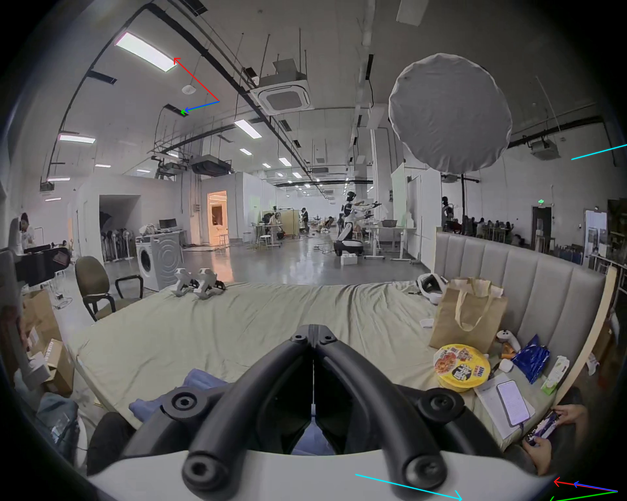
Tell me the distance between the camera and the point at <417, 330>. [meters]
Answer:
0.63 m
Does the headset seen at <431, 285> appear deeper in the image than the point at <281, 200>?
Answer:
No
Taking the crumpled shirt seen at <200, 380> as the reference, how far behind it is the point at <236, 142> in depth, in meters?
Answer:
6.37 m
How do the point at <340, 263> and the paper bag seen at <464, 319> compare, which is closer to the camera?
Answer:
The paper bag seen at <464, 319>
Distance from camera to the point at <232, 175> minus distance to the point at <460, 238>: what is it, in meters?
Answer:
6.02 m
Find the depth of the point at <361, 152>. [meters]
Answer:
6.79 m
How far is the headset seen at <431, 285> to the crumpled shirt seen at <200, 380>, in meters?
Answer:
1.17 m
